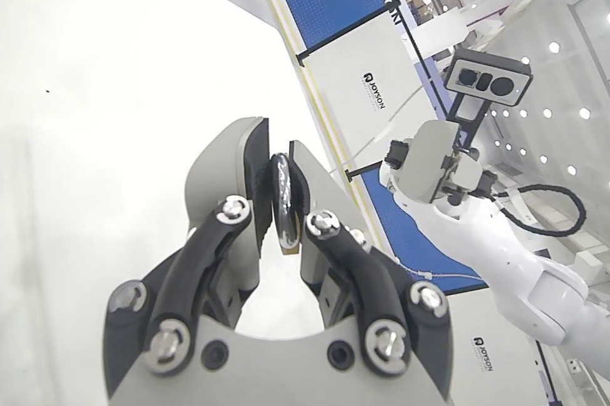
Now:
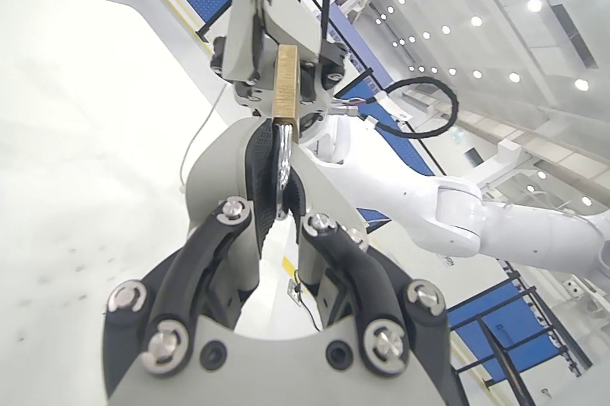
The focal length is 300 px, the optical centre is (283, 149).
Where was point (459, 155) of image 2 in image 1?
[529, 251]
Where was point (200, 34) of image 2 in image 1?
[299, 58]
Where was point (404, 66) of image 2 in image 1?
[490, 139]
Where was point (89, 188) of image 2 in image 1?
hidden
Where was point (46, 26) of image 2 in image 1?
[227, 34]
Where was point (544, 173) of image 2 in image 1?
out of view
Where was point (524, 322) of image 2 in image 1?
out of view
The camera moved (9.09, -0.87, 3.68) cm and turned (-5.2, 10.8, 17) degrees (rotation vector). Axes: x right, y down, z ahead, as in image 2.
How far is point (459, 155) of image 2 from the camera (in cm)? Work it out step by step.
In image 1: (529, 251)
Lens distortion: too large to triangulate
Estimated depth: about 624.5 cm
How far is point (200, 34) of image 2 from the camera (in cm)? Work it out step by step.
In image 1: (299, 58)
Lens distortion: small
Corrected for the turn = (299, 58) rotated by (5.2, -10.8, -17) degrees = (210, 34)
Shift in x = 210 - 200 = 10 px
Pixels from centre = 210 - 283 = -73 px
Depth = (focal length * move right - pixels from centre * move ahead) / shift = (300 * 9.09 - (-73) * 3.68) / 10 = (2727 - (-268.64)) / 10 = 2995.64 / 10 = 299.6 cm
